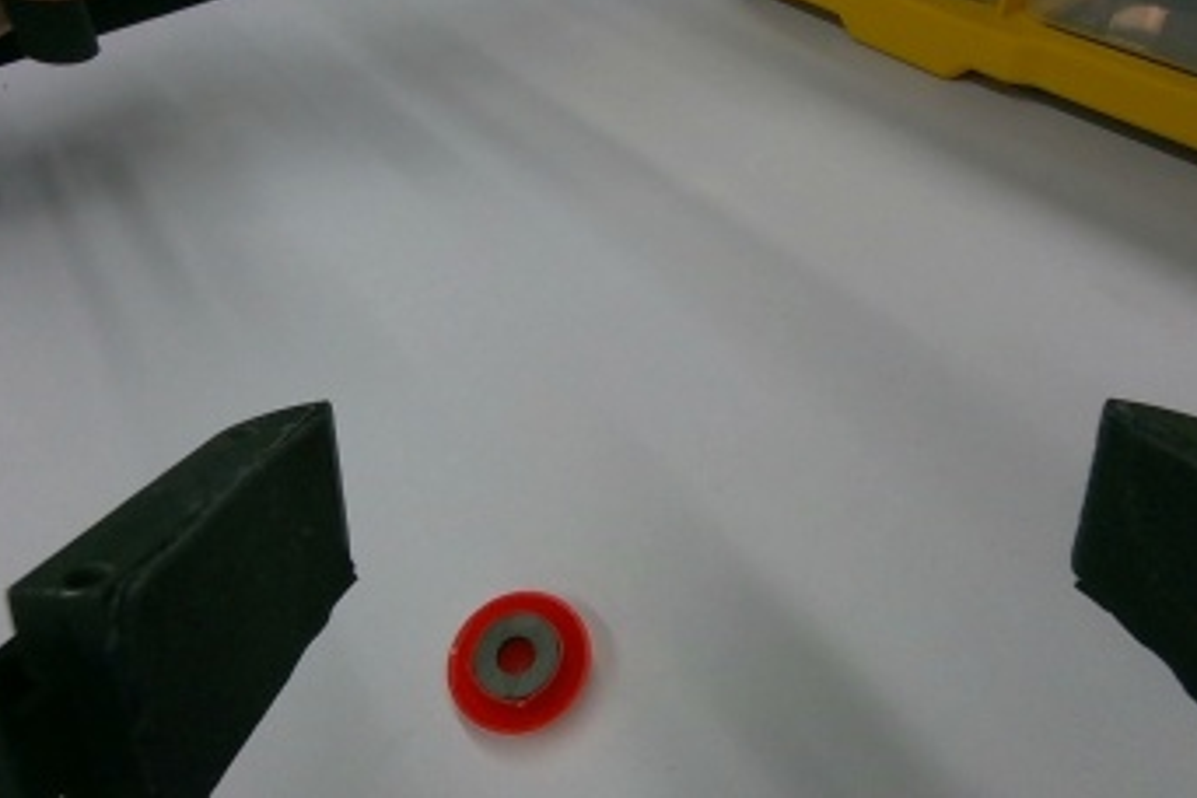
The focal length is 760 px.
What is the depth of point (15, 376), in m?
0.23
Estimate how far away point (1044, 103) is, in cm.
27.4
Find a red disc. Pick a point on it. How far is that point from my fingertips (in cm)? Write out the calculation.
Where the fingertips would meet: pixel (699, 421), depth ≈ 11.2 cm
Red disc: pixel (519, 712), depth ≈ 14.6 cm
Forward = object depth - fingertip depth = 14.6 - 11.2 = 3.4 cm
Right of the fingertips ≈ -3.2 cm
Down from the fingertips ≈ 5.8 cm
Straight-line distance = √(forward² + right² + down²) = √(3.4² + (-3.2)² + 5.8²) = 7.4 cm
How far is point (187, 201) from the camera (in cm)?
28.6
